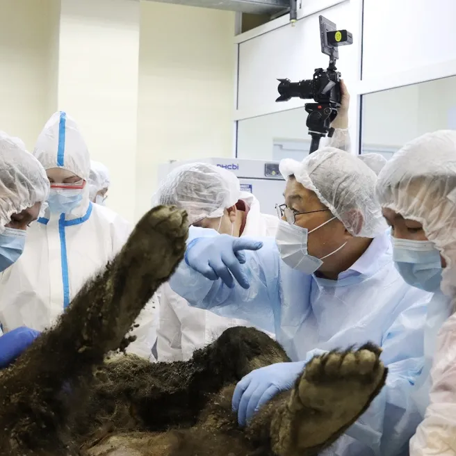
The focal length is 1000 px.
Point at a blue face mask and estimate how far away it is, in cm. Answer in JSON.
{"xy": [418, 263], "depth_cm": 216.0}
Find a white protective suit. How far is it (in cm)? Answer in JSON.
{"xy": [64, 249], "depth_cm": 334.7}
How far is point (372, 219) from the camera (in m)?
2.50
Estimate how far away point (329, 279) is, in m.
2.52
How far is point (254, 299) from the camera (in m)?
2.61
